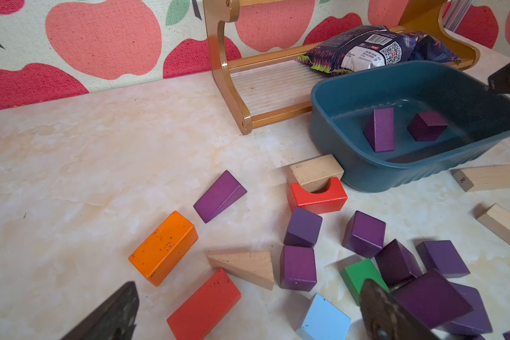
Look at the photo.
Question: Would pushing the red block at pixel <204, 310> to the right, as seen from the camera, move it toward the green block at pixel <358, 274>?
Answer: Yes.

Question: In which direction, leftward or rightward from the camera, would a sideways sweep of the plain wood block at pixel <315, 170> bring it into contact with the orange block at pixel <163, 247>?
Answer: Leftward.

Question: A vertical partition drawn in the image halfway between the orange block at pixel <163, 247> and the light-blue block at pixel <325, 324> splits the picture in two. Which part holds the orange block at pixel <163, 247>: right or left?
Answer: Left.

Question: Which way should the wrist shift in the image, right or left, to go from hovering above the red block at pixel <204, 310> to hovering above the green block at pixel <358, 274>?
Answer: Right.

Question: If the hand sits mid-frame, which side of it, right or left, has more room to spare because of the snack bag at pixel <360, 50>?
Answer: Left.

